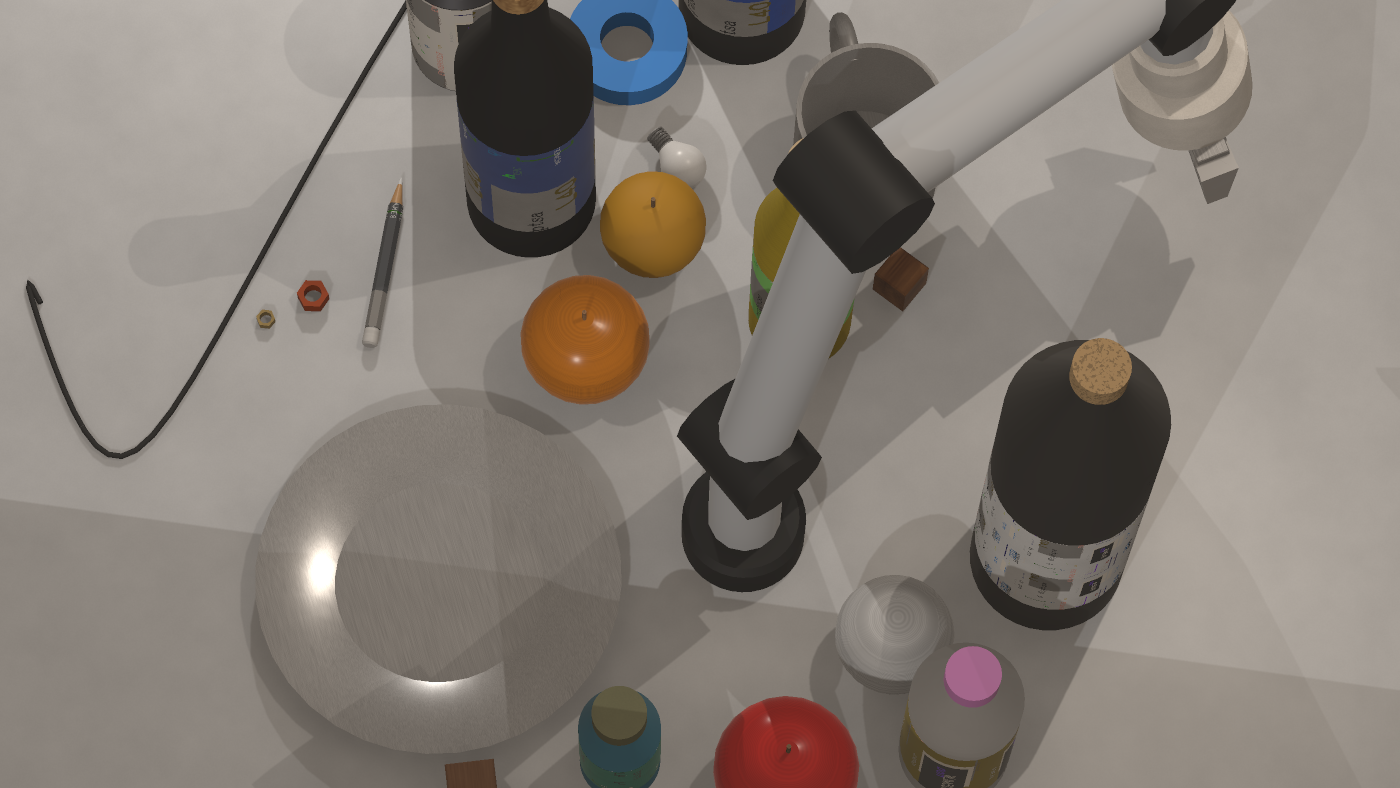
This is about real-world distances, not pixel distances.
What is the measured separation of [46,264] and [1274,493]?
2.375ft

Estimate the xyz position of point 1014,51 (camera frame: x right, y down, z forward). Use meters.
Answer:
(0.155, -0.169, 2.110)

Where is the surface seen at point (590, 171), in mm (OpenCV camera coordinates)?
(-62, -127, 2443)

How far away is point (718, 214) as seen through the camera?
2512 mm

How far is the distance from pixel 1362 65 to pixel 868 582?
45.6 cm

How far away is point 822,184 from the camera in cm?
203.8

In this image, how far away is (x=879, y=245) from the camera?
2.051 meters

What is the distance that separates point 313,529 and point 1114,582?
1.488ft

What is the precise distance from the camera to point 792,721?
233.3 cm

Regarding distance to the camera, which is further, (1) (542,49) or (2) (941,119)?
(1) (542,49)

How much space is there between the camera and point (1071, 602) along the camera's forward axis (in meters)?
2.380

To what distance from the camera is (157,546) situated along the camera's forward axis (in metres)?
2.438

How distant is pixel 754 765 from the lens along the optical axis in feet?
7.630

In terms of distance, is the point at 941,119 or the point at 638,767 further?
the point at 638,767

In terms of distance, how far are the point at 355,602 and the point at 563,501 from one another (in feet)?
0.430

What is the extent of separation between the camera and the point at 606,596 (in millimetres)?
2417

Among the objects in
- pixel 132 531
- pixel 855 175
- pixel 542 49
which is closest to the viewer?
pixel 855 175
